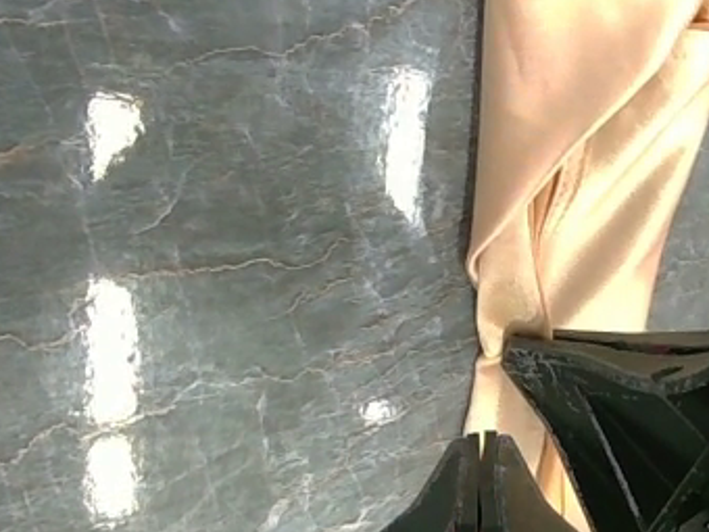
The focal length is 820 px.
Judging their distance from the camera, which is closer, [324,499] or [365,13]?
[365,13]

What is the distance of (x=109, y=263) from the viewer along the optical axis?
0.197 metres

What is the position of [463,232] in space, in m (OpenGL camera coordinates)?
(0.034, 0.010, -0.250)

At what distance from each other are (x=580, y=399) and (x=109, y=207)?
132 mm

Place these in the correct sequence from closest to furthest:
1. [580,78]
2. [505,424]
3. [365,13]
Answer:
[365,13] < [580,78] < [505,424]

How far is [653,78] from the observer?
25.6 cm

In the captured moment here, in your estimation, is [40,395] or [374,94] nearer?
[40,395]

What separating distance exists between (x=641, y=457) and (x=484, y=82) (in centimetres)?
11.4

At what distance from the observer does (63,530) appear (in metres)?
0.207

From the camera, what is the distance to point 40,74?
0.594 ft

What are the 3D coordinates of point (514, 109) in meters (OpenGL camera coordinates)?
(0.046, 0.045, -0.236)

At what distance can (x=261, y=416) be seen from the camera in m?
0.229

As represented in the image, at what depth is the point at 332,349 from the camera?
0.235 meters

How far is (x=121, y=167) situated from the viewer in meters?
0.194

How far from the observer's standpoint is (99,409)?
0.204 meters

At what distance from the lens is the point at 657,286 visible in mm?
308

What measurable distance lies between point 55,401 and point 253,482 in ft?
0.197

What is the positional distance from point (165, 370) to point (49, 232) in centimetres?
4.3

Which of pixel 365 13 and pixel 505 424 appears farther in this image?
pixel 505 424

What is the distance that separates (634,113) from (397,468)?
13.7 cm

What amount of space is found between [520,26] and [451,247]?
0.066 meters

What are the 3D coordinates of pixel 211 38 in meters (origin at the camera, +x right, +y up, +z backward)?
(-0.031, 0.050, -0.197)

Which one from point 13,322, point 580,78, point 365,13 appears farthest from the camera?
point 580,78
